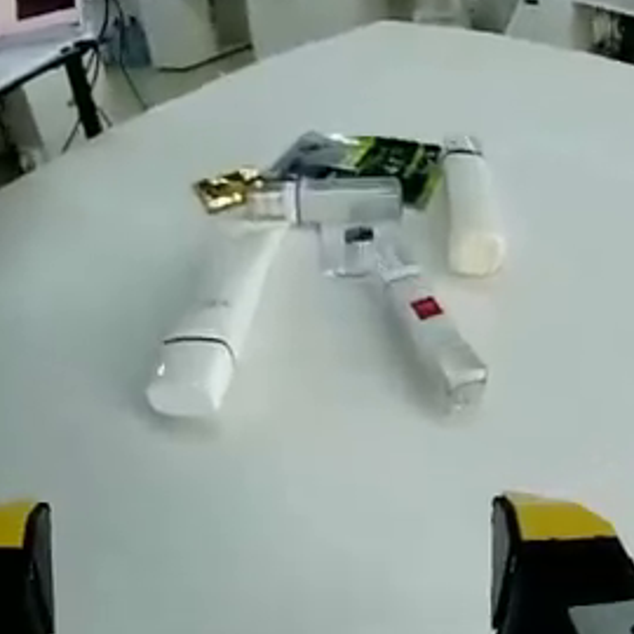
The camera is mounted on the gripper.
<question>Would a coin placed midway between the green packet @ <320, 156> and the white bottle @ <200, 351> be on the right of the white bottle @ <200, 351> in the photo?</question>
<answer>yes</answer>
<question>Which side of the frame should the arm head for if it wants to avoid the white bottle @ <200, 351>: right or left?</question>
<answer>right</answer>
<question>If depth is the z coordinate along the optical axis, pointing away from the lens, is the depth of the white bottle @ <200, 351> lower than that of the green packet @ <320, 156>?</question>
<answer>yes</answer>
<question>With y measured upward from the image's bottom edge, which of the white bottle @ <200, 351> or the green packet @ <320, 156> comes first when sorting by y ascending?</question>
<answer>the white bottle</answer>
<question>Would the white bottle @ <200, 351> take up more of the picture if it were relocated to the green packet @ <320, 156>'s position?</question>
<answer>no</answer>
